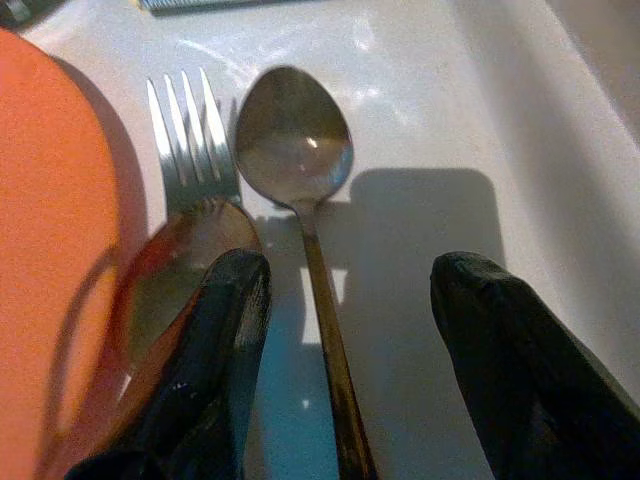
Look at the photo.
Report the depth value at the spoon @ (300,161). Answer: 5.1 inches.
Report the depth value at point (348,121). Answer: 5.7 inches.
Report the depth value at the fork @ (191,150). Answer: 5.3 inches.
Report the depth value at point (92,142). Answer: 5.2 inches.
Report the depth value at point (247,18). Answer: 6.9 inches.
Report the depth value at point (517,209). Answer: 4.9 inches.
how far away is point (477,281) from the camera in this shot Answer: 3.2 inches.
